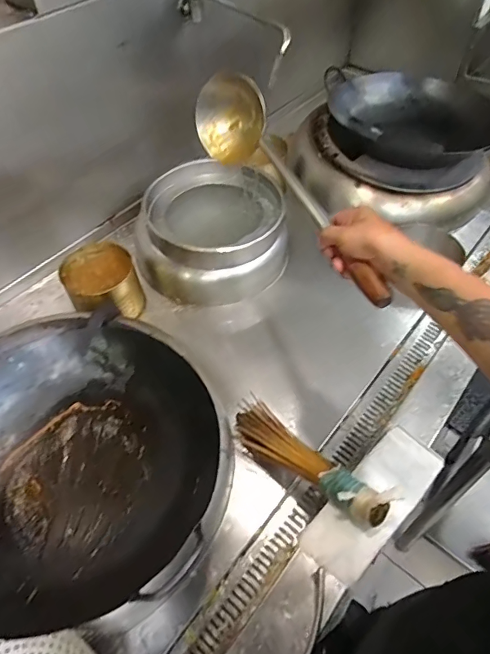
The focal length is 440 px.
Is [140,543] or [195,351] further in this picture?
[195,351]

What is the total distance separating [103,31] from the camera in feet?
3.41

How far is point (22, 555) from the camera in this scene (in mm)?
599

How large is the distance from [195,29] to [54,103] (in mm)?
390

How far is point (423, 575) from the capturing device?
1.19m

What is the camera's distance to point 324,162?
1141 mm

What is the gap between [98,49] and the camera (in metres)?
1.05

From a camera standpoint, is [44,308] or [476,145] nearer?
[44,308]

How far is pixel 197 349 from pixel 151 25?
79.3 centimetres

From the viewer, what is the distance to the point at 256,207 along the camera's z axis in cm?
100.4

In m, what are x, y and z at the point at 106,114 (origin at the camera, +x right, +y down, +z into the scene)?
(-0.361, -0.554, 1.143)

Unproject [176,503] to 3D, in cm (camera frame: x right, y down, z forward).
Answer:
(-9.7, 24.9, 61.7)

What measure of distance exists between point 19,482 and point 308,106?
1589mm

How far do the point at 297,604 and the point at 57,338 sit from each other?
1.829 feet

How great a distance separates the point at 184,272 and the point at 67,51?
59.9cm

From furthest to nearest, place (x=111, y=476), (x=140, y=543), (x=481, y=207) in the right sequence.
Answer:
1. (x=481, y=207)
2. (x=111, y=476)
3. (x=140, y=543)

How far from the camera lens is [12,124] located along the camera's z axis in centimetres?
104.4

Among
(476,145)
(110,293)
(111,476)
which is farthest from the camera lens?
(476,145)

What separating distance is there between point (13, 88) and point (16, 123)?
0.245ft

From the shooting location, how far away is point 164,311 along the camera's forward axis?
101.7cm

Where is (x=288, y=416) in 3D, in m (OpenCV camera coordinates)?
(0.081, 0.169, 0.827)

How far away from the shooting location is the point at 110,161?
3.942 ft

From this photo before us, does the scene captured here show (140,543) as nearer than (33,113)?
Yes
